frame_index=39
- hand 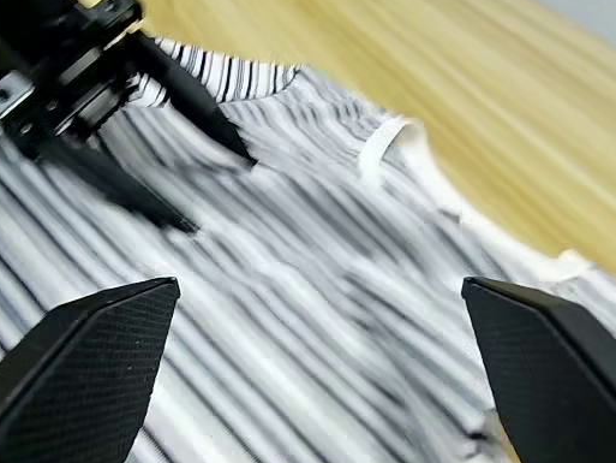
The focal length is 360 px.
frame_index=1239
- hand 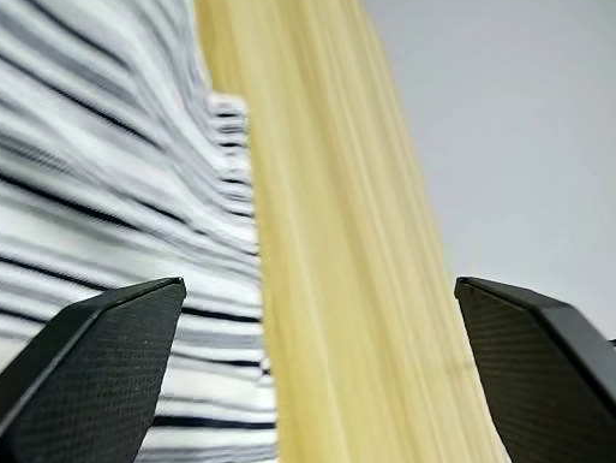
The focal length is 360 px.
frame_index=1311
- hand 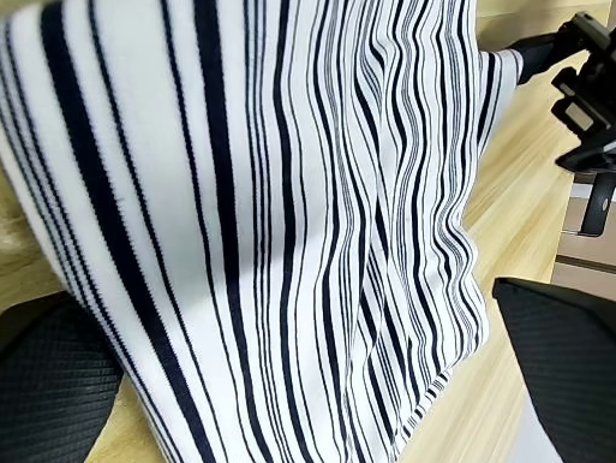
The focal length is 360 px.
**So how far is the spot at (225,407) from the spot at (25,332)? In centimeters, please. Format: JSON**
{"value_cm": 7.1}

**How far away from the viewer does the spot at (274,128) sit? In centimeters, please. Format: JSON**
{"value_cm": 11.4}

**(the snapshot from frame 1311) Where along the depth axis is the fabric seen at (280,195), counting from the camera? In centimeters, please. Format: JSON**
{"value_cm": 11.8}

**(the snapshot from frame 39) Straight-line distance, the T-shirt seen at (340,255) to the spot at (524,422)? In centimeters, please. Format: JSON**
{"value_cm": 14.9}

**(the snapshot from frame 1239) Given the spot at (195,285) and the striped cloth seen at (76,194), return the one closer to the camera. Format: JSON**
{"value": "striped cloth seen at (76,194)"}

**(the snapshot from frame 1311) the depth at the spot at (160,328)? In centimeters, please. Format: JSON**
{"value_cm": 9.4}

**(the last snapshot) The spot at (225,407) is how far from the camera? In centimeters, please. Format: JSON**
{"value_cm": 11.7}

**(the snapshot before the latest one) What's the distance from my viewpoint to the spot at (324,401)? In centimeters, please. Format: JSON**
{"value_cm": 22.9}

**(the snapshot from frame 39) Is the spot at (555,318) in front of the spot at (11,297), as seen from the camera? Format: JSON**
{"value": true}

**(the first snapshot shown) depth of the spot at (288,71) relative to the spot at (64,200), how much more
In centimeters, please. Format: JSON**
{"value_cm": 13.9}

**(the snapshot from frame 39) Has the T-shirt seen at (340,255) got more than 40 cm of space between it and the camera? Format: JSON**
{"value": false}

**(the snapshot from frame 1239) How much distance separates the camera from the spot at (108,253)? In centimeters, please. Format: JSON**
{"value_cm": 14.0}

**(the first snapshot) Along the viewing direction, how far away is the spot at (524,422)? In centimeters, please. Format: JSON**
{"value_cm": 6.9}

